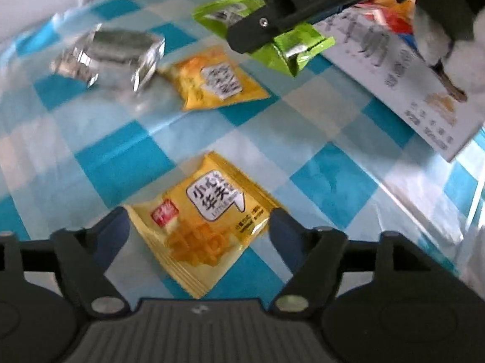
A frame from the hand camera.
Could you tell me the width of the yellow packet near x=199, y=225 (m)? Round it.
About 0.07 m.
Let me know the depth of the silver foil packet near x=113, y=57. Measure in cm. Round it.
24 cm, roughly.
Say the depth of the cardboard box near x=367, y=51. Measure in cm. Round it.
25 cm or so.
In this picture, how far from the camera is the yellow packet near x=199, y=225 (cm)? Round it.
17 cm, roughly.
